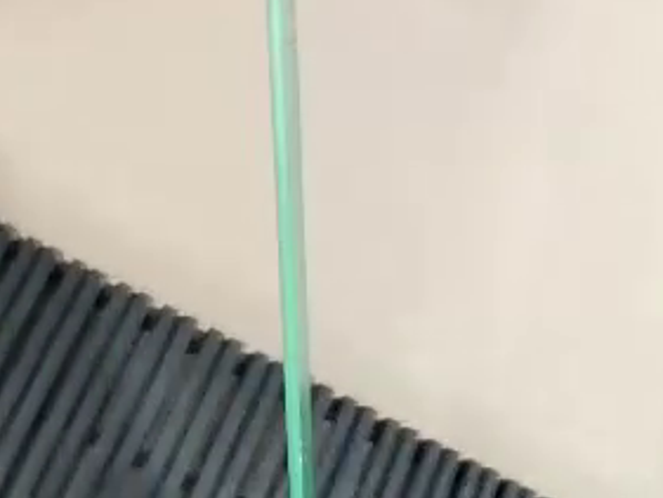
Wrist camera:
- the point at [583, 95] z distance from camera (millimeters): 371
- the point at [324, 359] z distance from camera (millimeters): 291
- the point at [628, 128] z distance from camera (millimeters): 374
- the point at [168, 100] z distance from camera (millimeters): 306
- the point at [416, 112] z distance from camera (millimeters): 338
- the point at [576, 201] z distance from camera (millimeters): 350
